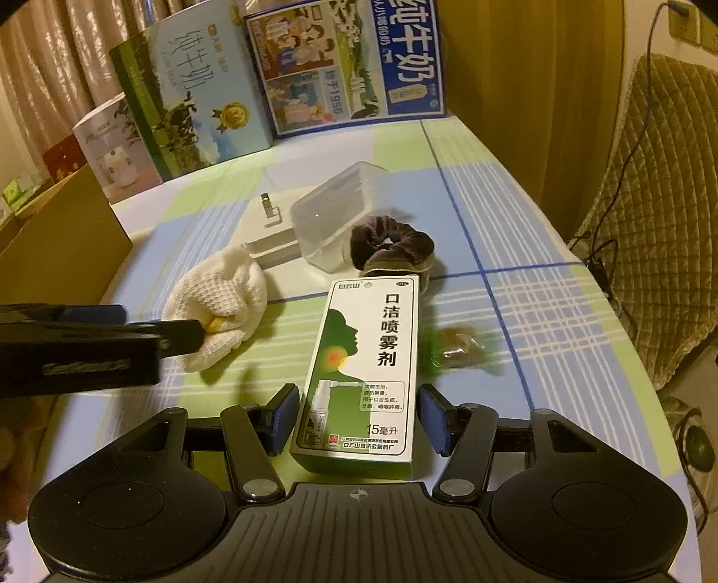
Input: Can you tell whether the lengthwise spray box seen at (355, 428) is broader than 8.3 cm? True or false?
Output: false
